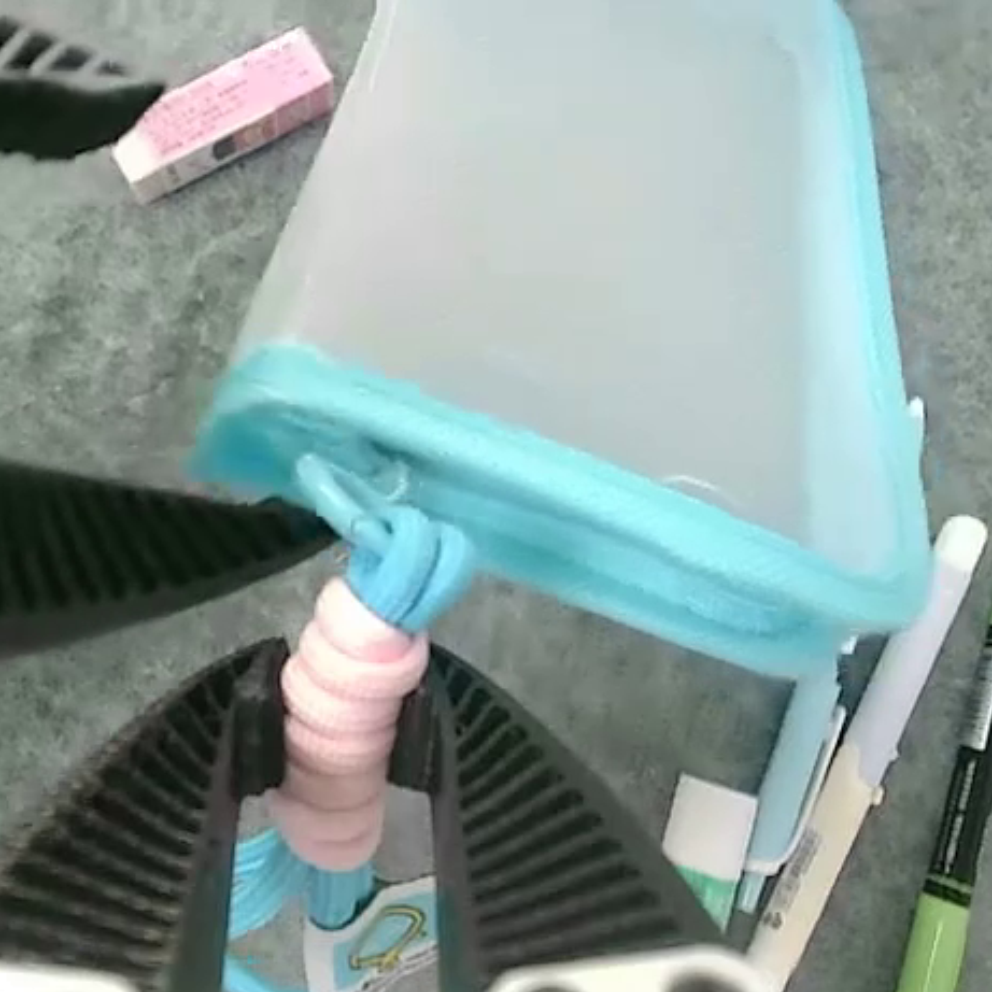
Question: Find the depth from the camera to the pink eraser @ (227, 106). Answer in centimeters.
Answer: Approx. 25.4 cm

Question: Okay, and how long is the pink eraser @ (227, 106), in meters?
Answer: Approx. 0.061 m

